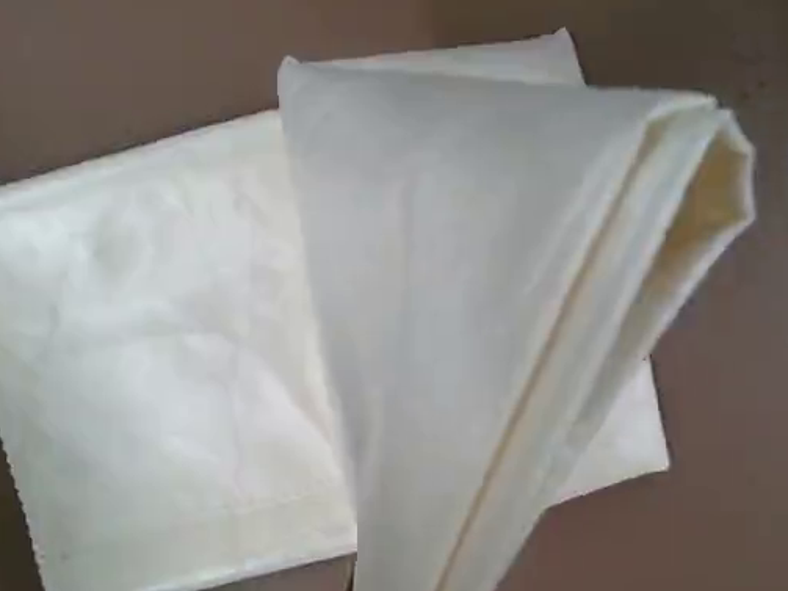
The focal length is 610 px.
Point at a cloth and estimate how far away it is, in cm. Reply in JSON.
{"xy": [121, 297], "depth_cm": 32.5}
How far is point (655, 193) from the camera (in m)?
0.089
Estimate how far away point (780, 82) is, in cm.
33.0
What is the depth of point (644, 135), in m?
0.089
